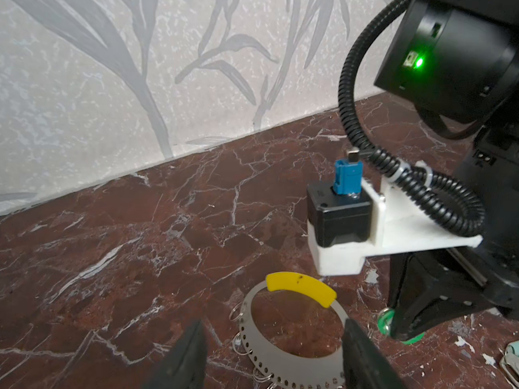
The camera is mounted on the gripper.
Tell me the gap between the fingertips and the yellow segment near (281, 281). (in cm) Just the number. 23.8
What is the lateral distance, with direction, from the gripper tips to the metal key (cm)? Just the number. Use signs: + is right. 23.1
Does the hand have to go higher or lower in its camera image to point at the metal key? down
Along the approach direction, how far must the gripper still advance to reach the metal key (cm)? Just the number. 8.8
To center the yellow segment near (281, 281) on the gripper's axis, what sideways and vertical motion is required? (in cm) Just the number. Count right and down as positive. (1.2, 15.8)
